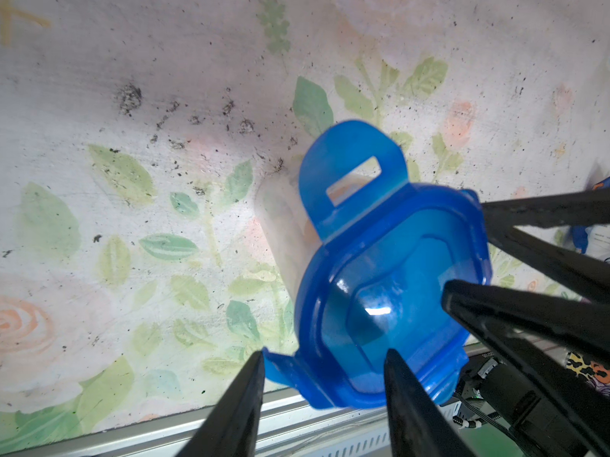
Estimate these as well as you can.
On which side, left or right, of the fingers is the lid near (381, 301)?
Right.

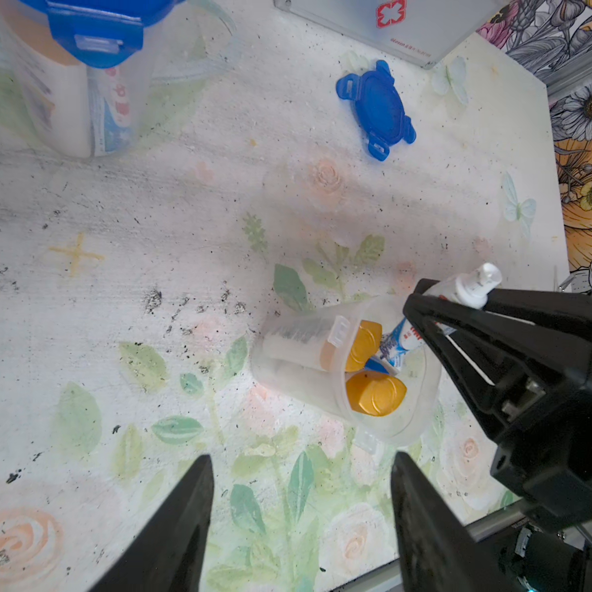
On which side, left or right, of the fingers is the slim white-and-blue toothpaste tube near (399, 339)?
Right.

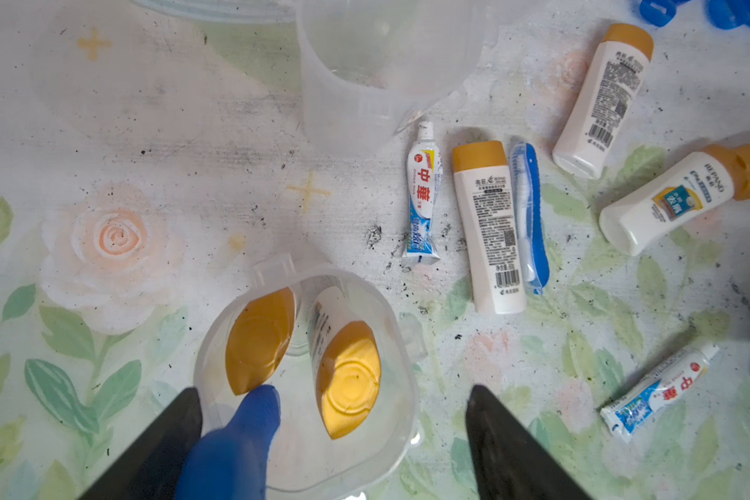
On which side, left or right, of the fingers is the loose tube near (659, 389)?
Right.

